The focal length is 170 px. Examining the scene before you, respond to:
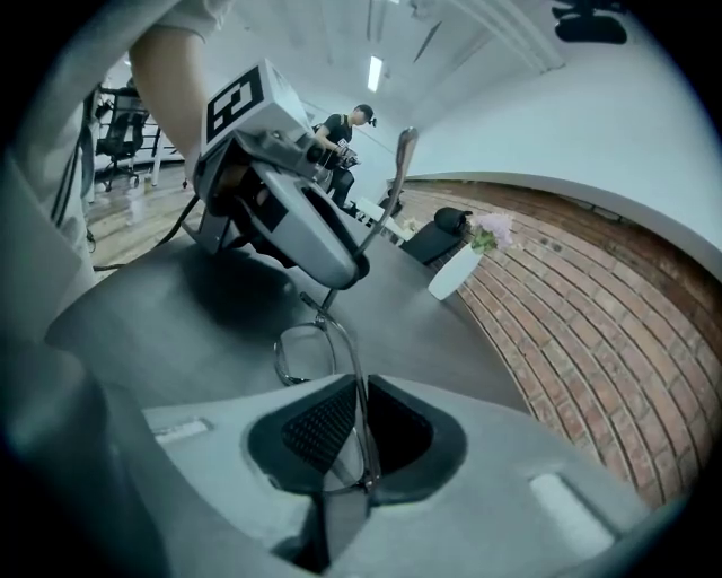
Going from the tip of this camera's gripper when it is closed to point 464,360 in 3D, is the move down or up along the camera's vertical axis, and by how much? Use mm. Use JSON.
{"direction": "down", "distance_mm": 92}

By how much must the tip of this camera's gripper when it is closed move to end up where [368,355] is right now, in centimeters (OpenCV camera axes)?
(1.3, 2.0, 7.4)

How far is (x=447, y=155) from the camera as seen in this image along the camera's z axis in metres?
1.367

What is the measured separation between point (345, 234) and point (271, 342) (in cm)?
11.4

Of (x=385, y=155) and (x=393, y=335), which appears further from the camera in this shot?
(x=385, y=155)

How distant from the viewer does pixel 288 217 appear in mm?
102

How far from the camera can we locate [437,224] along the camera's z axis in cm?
110.7

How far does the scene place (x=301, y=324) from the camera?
0.162m

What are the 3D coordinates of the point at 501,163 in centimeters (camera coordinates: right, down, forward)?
(78.9, -71.4, 67.7)

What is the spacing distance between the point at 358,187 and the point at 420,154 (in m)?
1.899

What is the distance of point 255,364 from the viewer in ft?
0.355

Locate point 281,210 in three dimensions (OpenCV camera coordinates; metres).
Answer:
(-0.053, -0.051, 0.100)

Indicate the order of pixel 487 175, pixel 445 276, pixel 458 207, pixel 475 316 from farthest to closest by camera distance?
pixel 458 207, pixel 487 175, pixel 475 316, pixel 445 276

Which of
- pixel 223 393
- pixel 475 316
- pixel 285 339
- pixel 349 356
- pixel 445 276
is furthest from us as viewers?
pixel 475 316

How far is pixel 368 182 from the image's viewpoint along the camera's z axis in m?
3.819

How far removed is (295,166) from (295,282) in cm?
12.8

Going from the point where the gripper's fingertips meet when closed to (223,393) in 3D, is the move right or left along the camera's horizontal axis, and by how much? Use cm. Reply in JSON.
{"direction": "left", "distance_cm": 8.2}

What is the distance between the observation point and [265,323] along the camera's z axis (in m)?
0.139

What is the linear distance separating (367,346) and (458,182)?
1.698 m

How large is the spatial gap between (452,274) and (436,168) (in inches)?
64.87

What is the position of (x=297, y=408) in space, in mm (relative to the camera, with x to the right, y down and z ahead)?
(-27, 49, 59)

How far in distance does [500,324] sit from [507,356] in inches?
5.12

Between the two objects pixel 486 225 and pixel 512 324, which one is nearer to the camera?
pixel 486 225

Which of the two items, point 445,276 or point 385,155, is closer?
point 445,276

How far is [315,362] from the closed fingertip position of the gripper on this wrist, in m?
0.048

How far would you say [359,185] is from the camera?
12.541 ft

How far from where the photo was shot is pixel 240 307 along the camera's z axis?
0.134 metres
